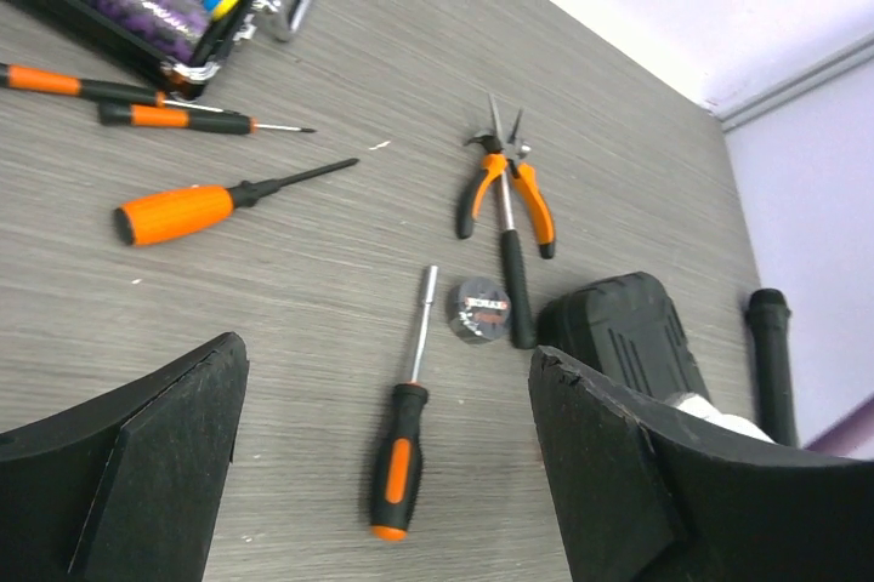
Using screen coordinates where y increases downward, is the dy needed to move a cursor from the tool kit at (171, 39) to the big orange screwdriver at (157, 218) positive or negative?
positive

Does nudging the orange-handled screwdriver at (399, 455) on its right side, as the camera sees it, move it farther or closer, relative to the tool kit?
closer

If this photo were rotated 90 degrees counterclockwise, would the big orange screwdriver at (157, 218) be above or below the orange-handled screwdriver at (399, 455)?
below

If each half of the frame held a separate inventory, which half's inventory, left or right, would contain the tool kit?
left

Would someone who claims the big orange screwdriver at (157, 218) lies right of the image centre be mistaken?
yes

